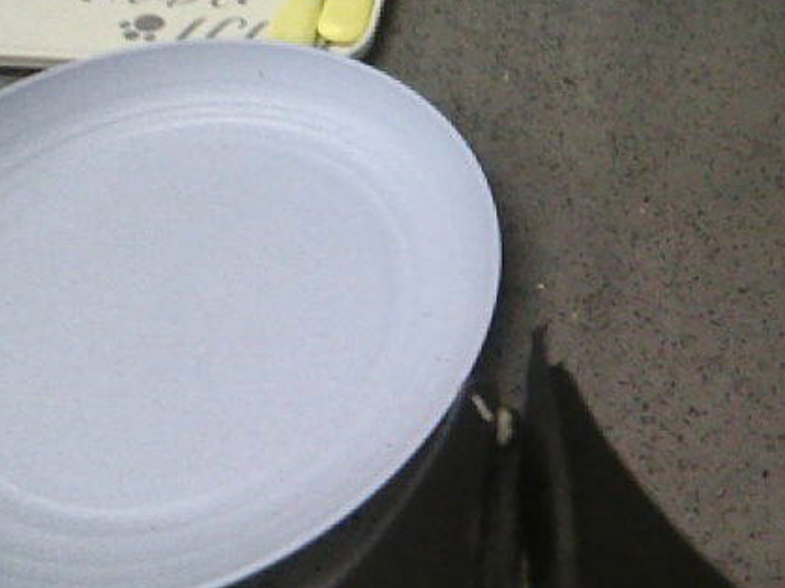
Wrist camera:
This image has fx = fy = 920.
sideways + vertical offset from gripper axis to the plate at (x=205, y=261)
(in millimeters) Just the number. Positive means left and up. [112, -70]
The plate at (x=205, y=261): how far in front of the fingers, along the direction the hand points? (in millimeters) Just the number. 207
